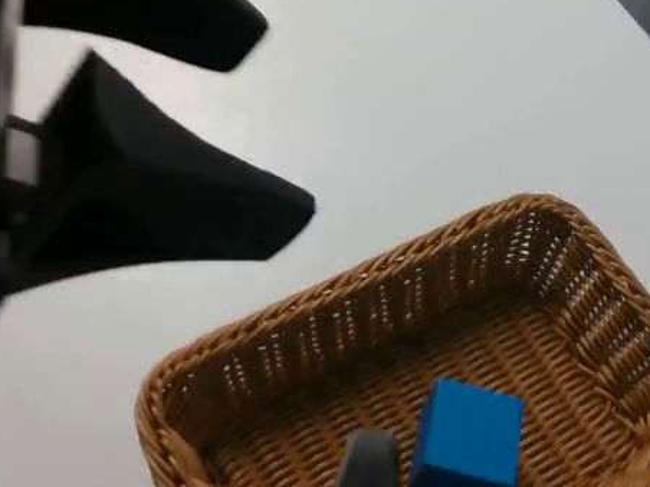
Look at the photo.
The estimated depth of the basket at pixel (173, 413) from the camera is 47.1 centimeters.
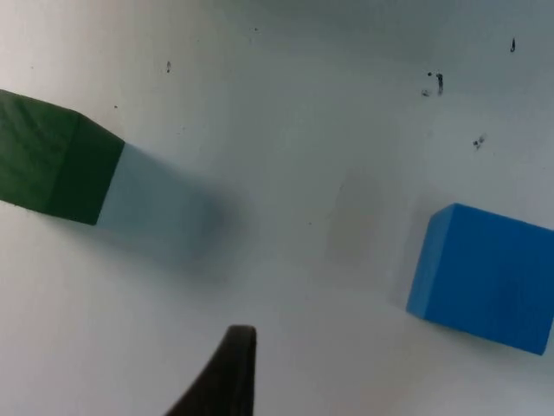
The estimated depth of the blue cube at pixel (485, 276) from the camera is 21.9 centimeters.
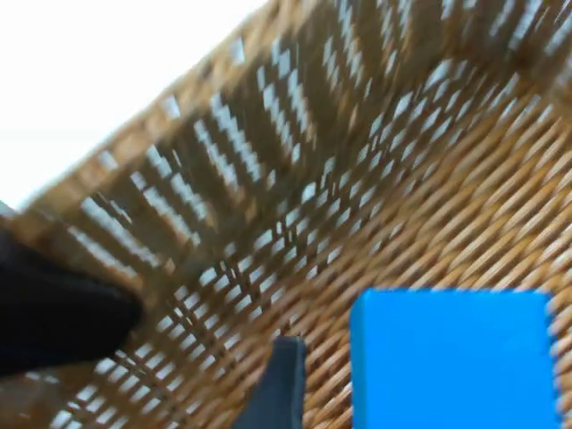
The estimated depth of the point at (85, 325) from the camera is 17.1 centimeters.
